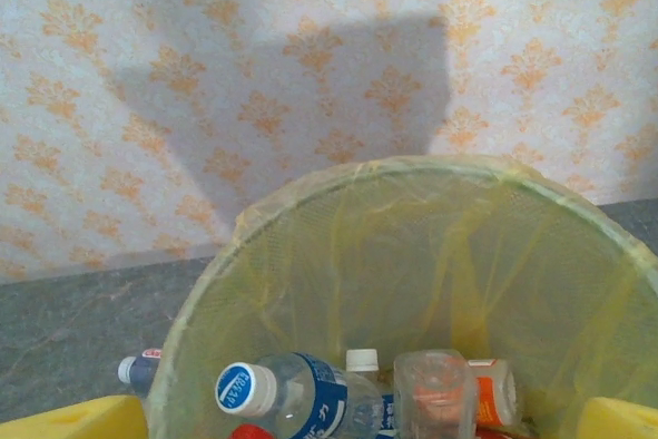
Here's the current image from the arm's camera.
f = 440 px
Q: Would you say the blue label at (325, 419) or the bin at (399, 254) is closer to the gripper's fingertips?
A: The blue label.
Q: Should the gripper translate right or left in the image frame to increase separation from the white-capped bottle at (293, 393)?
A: Right.
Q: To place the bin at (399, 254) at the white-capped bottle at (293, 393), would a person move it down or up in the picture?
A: Down.
